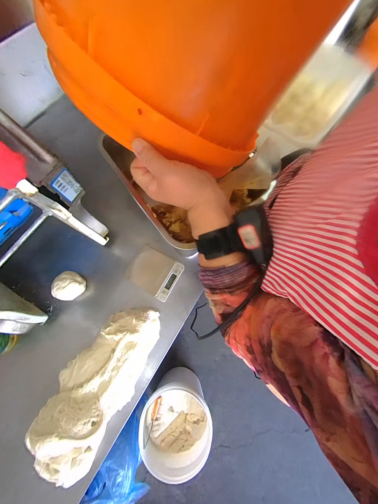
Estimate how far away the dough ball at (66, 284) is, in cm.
41.4
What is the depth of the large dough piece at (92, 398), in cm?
34.4
